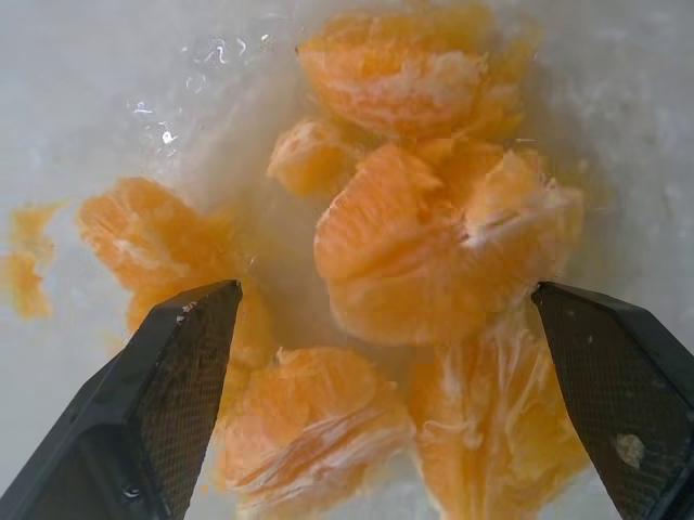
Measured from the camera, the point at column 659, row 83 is 9.9 centimeters away.
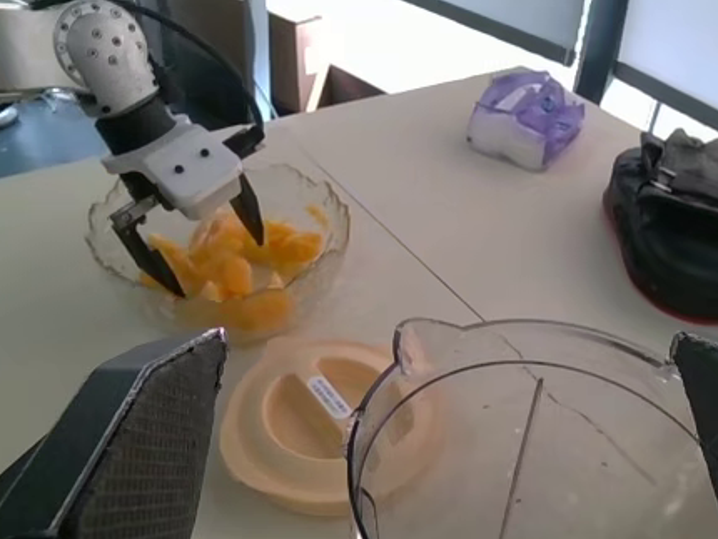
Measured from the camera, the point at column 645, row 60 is 103.7 centimeters away.
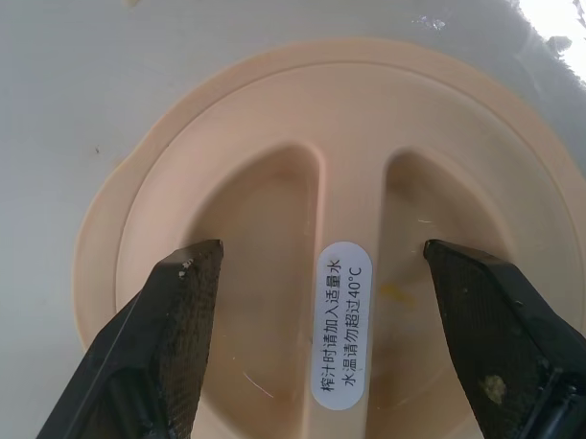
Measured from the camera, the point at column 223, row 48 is 11.3 centimeters away.
